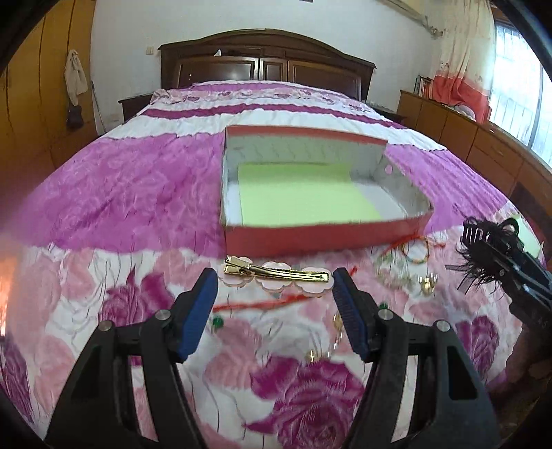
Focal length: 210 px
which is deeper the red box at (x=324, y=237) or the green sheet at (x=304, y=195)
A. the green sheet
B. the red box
A
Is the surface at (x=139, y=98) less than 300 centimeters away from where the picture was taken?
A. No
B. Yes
B
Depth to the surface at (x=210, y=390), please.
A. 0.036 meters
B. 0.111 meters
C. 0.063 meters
B
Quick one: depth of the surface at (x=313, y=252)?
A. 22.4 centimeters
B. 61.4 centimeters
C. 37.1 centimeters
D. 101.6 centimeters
A
